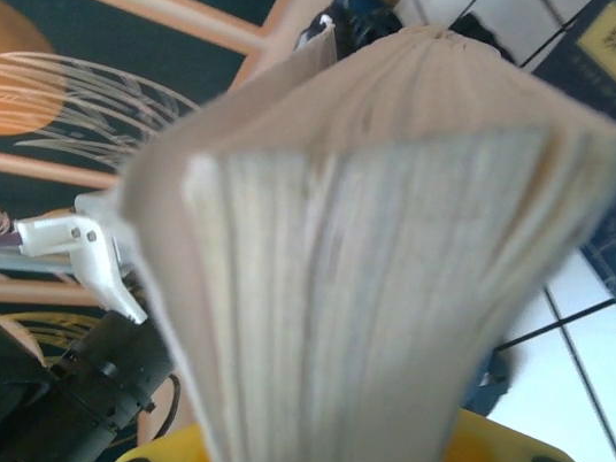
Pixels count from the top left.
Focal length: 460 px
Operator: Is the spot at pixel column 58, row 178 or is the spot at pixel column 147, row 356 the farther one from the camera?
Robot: the spot at pixel column 58, row 178
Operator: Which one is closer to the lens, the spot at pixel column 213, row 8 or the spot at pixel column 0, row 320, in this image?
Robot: the spot at pixel column 213, row 8
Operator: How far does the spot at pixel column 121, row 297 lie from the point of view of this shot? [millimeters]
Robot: about 268 mm
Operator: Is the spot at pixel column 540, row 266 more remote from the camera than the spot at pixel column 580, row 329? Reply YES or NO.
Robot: NO
